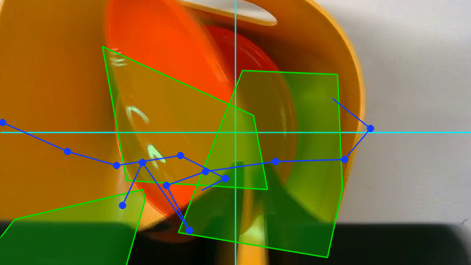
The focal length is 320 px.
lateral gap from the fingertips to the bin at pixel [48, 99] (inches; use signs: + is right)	-5.5
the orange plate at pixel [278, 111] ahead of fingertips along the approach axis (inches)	2.3
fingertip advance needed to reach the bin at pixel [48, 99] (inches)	2.6
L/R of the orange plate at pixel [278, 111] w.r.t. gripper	right
